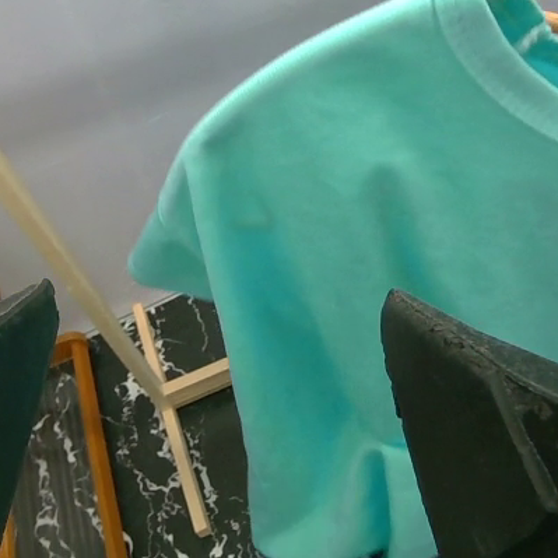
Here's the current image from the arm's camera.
(1) For the t-shirt @ (442,150), what's the left/right correction for the gripper?
Solution: 86mm to the right
(2) If the end effector travels 120mm straight along where it's pointed, does it stop short of the t-shirt @ (442,150)?
Solution: nope
